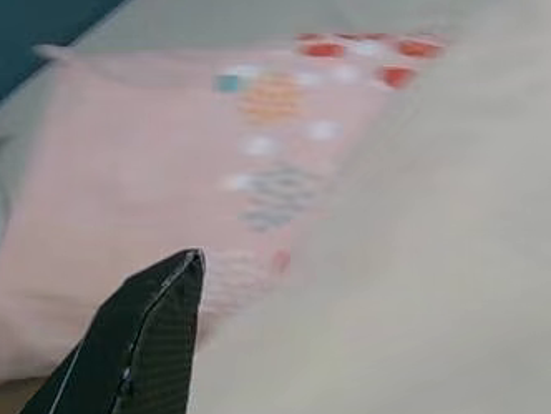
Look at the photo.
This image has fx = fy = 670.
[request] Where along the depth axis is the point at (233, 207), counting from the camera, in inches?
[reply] 21.6in from the camera.
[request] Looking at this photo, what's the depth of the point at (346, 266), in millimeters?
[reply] 393mm or so.
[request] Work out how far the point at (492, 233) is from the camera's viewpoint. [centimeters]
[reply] 36.0cm from the camera.
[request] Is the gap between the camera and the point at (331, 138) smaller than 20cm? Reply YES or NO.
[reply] NO
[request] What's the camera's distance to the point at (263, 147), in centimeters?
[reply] I'd say 56.1cm.
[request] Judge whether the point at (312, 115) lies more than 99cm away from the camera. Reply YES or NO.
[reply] NO
